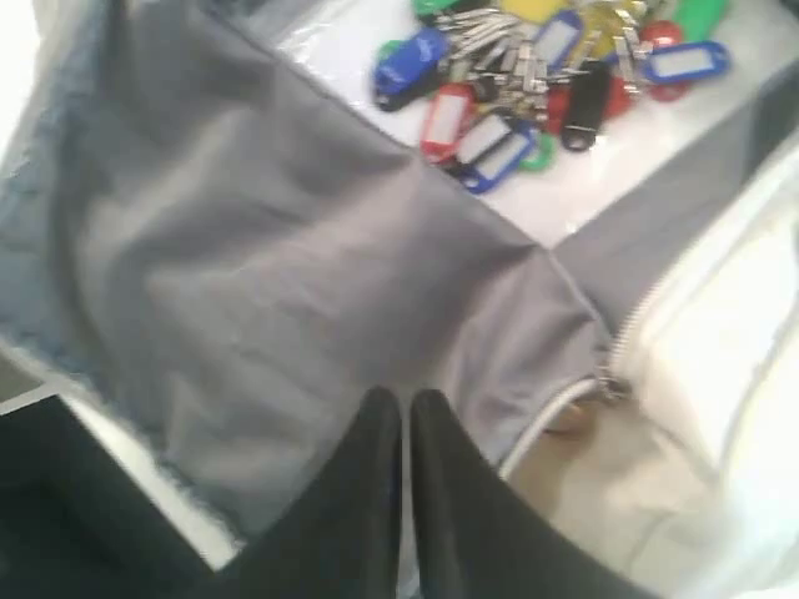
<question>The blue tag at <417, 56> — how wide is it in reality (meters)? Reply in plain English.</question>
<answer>The true width of the blue tag at <417, 56> is 0.023 meters.</answer>
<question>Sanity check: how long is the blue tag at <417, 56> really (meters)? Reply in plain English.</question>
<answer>Measured end to end, the blue tag at <417, 56> is approximately 0.050 meters.</answer>
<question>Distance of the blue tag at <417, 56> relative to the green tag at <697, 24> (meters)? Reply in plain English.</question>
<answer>Taking depth into account, the green tag at <697, 24> and the blue tag at <417, 56> are 0.151 meters apart.</answer>
